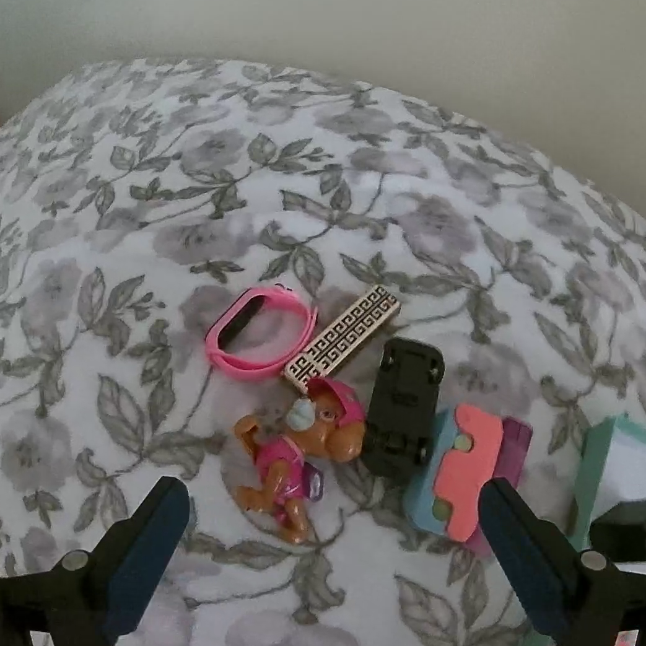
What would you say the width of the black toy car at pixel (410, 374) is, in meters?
The width of the black toy car at pixel (410, 374) is 0.034 m.
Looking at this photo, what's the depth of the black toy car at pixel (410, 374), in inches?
The depth of the black toy car at pixel (410, 374) is 7.7 in.
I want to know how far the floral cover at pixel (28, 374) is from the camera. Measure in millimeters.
The z-distance from the camera to the floral cover at pixel (28, 374) is 211 mm.
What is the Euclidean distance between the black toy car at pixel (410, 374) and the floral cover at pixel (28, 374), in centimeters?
The distance from the black toy car at pixel (410, 374) to the floral cover at pixel (28, 374) is 26.0 cm.
